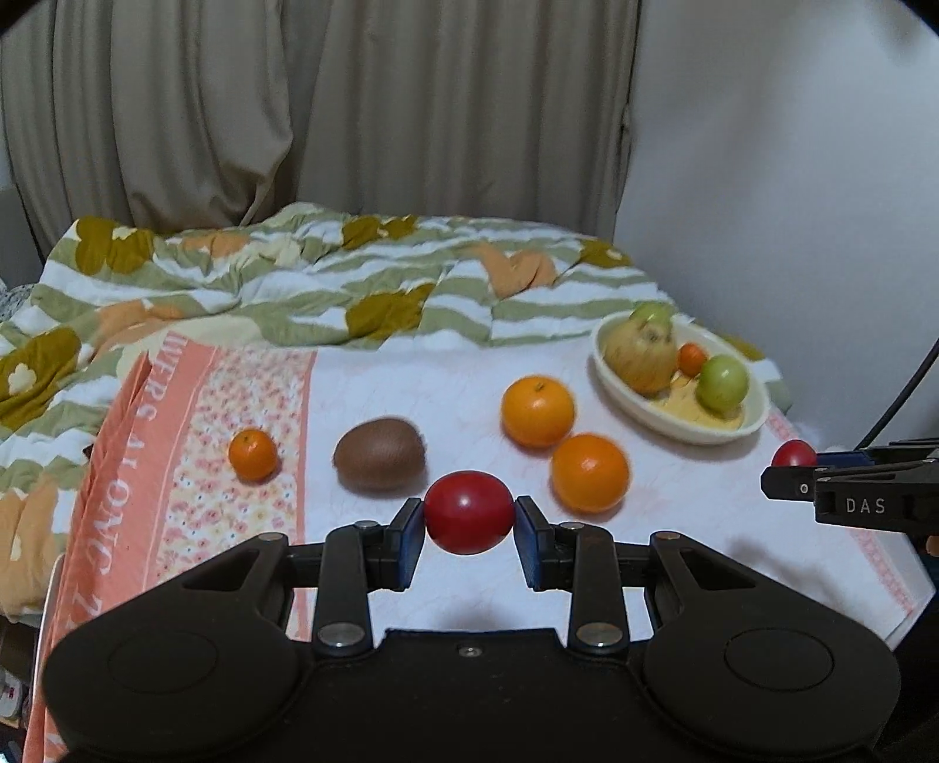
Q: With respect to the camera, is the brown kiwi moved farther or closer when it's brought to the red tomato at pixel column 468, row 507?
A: closer
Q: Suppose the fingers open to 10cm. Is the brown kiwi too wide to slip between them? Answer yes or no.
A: no
